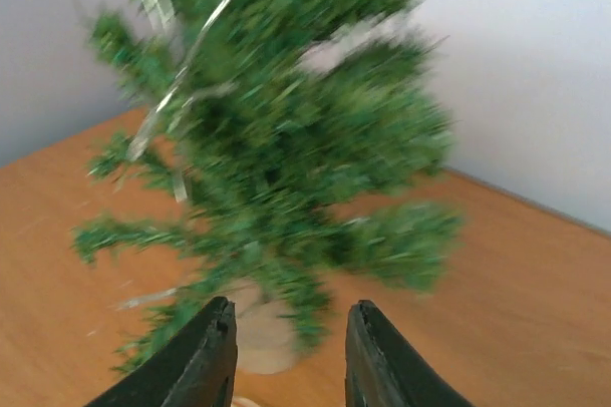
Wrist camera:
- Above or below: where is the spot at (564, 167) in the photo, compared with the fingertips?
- above
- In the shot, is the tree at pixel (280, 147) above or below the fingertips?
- above
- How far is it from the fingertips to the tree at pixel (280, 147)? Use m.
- roughly 0.13m
